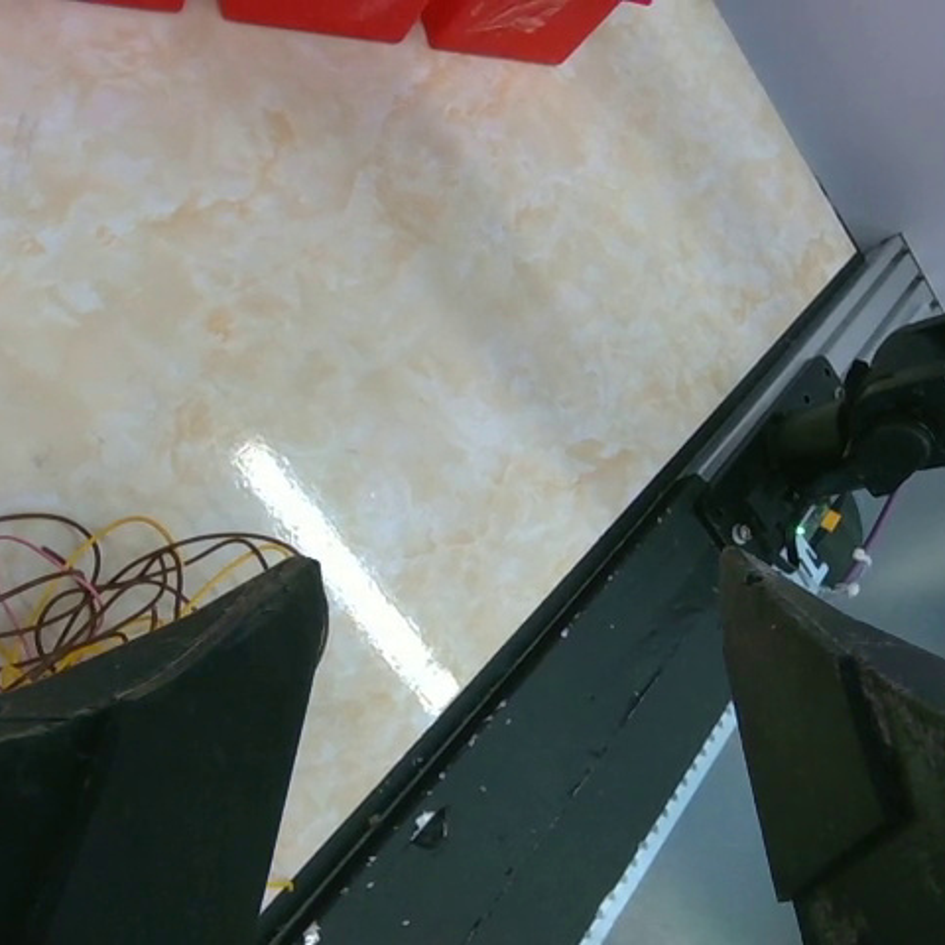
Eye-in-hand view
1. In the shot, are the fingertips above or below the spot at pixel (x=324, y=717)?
above
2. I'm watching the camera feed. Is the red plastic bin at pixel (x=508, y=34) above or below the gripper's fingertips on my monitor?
above
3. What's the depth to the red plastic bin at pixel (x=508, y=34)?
~17.8 in
